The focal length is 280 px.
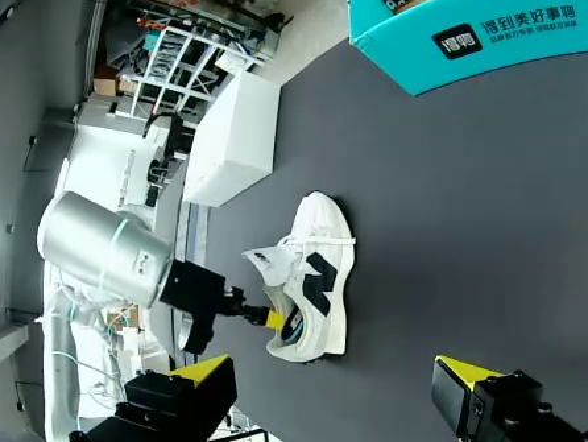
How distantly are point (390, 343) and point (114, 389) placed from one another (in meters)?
1.951

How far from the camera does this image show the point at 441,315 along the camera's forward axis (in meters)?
0.307

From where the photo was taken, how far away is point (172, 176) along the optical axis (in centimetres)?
400.5

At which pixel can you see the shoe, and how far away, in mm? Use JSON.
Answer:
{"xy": [318, 265], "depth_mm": 433}

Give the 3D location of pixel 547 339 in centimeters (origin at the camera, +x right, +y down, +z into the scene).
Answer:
(27.7, 12.2, 18.7)

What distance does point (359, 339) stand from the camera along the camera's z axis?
0.407 m

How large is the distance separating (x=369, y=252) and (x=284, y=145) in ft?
1.309

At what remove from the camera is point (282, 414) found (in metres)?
0.530

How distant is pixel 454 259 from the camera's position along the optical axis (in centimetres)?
31.0

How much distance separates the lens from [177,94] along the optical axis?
4.479 meters

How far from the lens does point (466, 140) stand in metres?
0.321

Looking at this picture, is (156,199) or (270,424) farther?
(156,199)

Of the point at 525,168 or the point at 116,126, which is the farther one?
the point at 116,126

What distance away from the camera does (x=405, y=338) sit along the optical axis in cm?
34.2

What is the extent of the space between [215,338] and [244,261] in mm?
343

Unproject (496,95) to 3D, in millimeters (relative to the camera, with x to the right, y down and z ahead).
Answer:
(273, -193, 287)

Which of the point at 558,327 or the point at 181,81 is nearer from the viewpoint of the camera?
the point at 558,327

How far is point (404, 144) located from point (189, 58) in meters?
4.804
